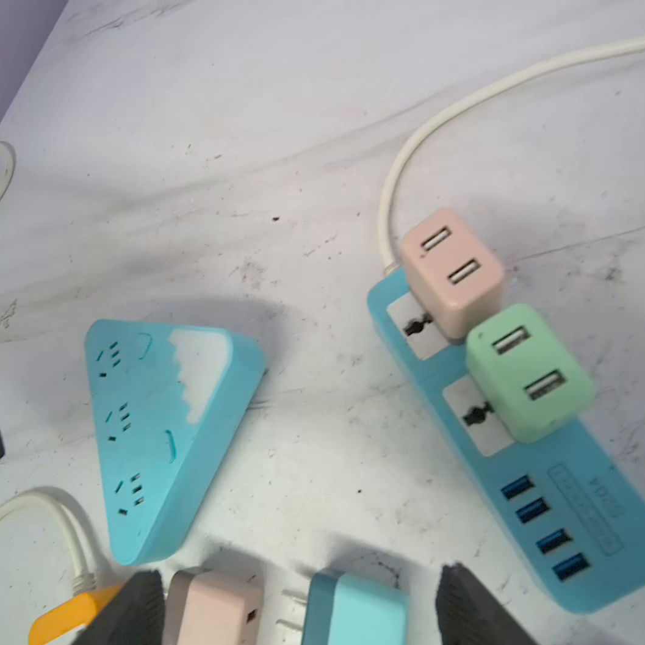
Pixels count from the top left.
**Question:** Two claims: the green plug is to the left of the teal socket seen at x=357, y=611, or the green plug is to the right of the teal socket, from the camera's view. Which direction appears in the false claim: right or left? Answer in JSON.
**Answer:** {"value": "left"}

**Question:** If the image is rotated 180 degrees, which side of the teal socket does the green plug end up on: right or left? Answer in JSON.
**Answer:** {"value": "left"}

